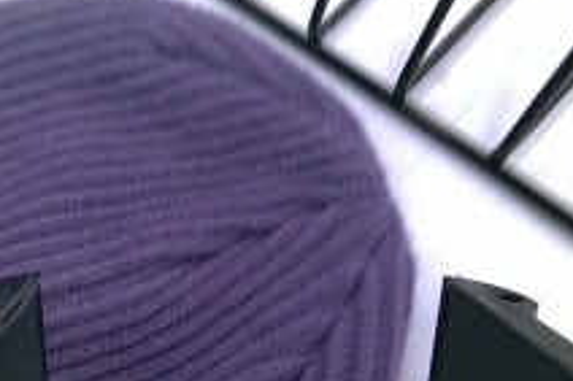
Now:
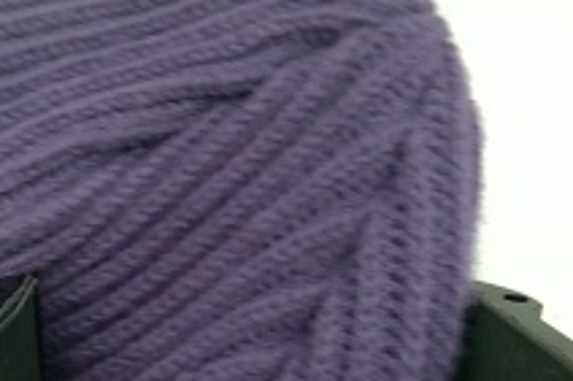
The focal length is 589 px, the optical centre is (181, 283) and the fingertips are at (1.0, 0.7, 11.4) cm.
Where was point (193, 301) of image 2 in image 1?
[224, 361]
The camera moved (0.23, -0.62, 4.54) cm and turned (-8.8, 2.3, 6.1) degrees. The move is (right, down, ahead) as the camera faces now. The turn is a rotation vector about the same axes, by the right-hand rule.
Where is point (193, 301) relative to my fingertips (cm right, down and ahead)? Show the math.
Same point in image 1: (224, 361)
Lens distortion: small
With the camera's turn undone = (224, 361) rotated by (8.8, -2.3, -6.1) degrees = (203, 266)
Shift in y = 266 - 301 = -35 px
Pixels from centre = 266 - 283 = -17 px
Depth = (focal length * move down - pixels from centre * move ahead) / shift = (589 * (-0.62) - (-17) * 4.54) / (-35) = (-365.18 - (-77.18)) / (-35) = -288 / (-35) = 8.2 cm
Right of the camera = (x - centre x) * depth / focal length = (193 - 181) * 8.2 / 589 = 0.2 cm
Down from the camera = (y - centre y) * depth / focal length = (301 - 283) * 8.2 / 589 = 0.3 cm
From the fingertips = (right, down, depth) - fingertips = (0.2, 0.3, 8.2) - (1.0, 0.7, 11.4) = (-0.8, -0.4, -3.2) cm
Between the fingers? maybe
